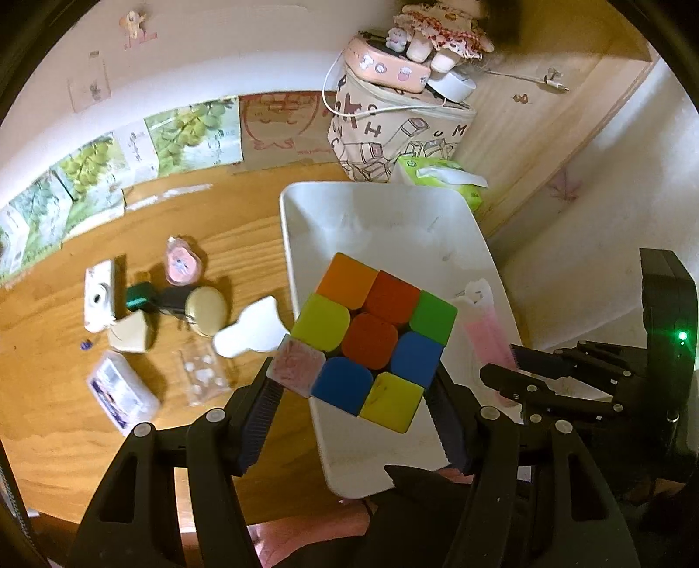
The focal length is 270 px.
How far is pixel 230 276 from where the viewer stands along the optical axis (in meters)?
0.31

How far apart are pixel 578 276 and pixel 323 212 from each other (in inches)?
14.63

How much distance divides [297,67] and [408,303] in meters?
0.41

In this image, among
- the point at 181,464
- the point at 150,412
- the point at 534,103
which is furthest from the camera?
the point at 534,103

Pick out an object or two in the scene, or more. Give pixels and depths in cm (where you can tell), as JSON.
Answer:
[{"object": "beige wedge", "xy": [129, 334], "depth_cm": 22.6}, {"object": "round beige compact", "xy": [206, 311], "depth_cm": 25.1}, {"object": "white tray", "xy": [380, 223], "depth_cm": 37.4}, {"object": "colour-scrambled puzzle cube", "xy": [371, 344], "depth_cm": 9.1}, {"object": "wooden table", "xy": [65, 437]}, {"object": "clear blister pack", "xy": [201, 372]}]

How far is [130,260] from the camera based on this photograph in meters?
0.28

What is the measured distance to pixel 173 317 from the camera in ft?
0.89

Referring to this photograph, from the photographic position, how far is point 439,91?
301mm

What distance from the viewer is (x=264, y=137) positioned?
405 mm

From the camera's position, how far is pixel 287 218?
29.0cm

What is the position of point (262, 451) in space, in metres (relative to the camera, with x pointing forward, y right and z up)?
(0.242, -0.094, -0.173)

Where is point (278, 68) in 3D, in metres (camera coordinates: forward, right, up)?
(0.287, -0.106, 0.333)

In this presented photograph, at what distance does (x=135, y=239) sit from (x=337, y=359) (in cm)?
37.9

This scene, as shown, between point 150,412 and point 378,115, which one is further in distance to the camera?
point 378,115

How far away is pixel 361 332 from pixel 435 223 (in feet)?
1.14

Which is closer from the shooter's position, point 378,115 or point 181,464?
point 181,464

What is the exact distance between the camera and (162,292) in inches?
10.09

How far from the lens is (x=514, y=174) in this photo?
1.045ft
